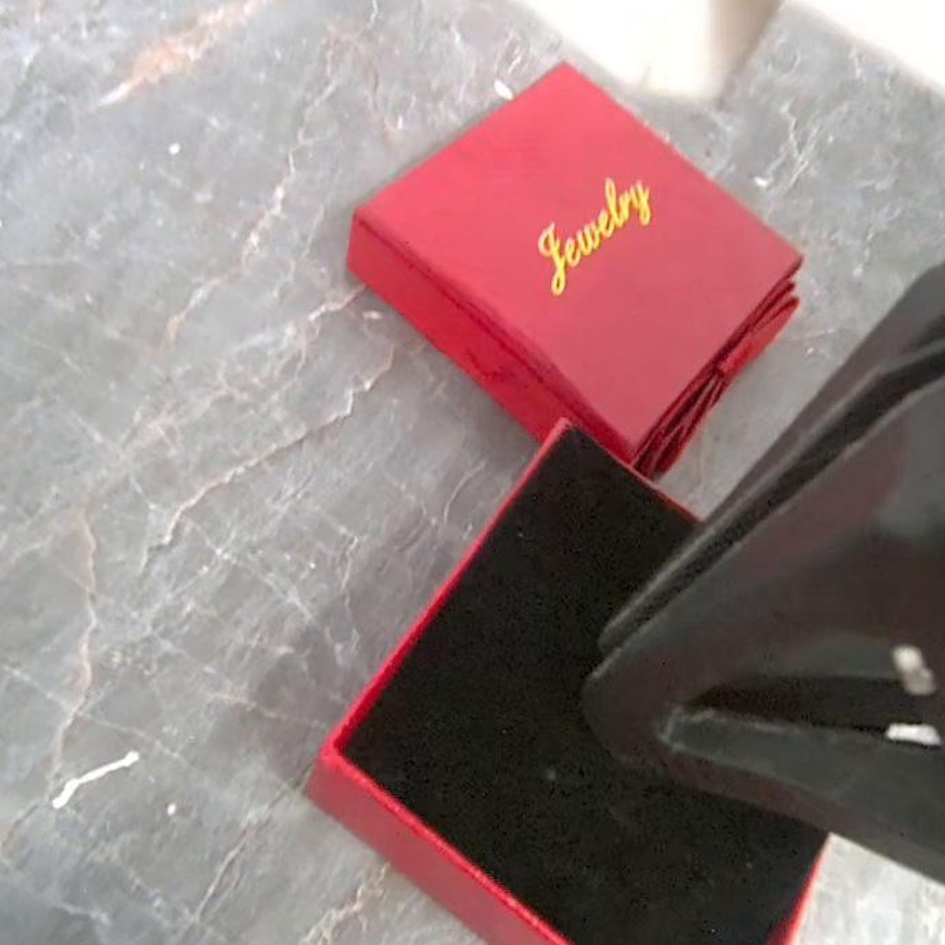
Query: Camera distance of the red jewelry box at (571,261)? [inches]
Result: Estimated at 8.8 inches.
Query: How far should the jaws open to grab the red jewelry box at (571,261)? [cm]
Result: roughly 8.9 centimeters
